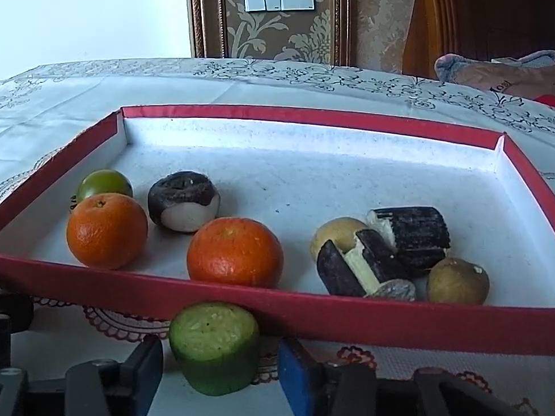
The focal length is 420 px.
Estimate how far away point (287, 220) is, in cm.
24.8
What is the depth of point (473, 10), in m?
0.938
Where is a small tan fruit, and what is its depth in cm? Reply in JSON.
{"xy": [453, 282], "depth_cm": 16.2}
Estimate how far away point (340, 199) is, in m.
0.261
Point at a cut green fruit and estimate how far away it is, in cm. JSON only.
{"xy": [214, 338], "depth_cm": 14.6}
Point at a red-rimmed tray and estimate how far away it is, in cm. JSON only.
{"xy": [293, 169], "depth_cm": 29.6}
